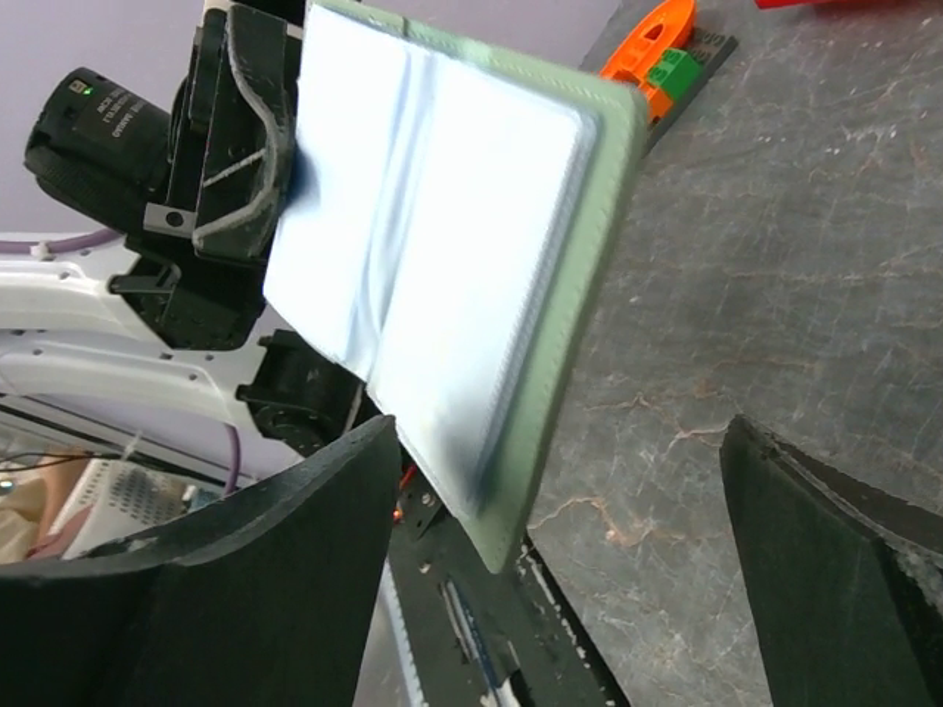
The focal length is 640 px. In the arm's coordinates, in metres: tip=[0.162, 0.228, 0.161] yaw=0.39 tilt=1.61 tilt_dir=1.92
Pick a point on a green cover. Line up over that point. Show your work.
Green cover: at (607, 99)
Where the gripper would land: (560, 427)
Offset right in the image ~ 0.057 m
Offset up in the image ~ 0.019 m
Image right, in the arm's axes = (cos(yaw), sin(yaw)) = (cos(0.39), sin(0.39)) = (0.925, 0.380)
Image up, in the arm's axes = (-sin(yaw), cos(yaw)) = (-0.380, 0.925)
Move = offset right * image right + offset up * image up = 0.057 * (0.925, 0.380) + 0.019 * (-0.380, 0.925) = (0.046, 0.039) m
Target = tip + move = (0.162, 0.228) + (0.046, 0.039) = (0.208, 0.267) m
Length of the move = sqrt(0.046**2 + 0.039**2) = 0.060 m
Lined up to begin with (within 0.02 m)? 0.060 >= 0.02, so no
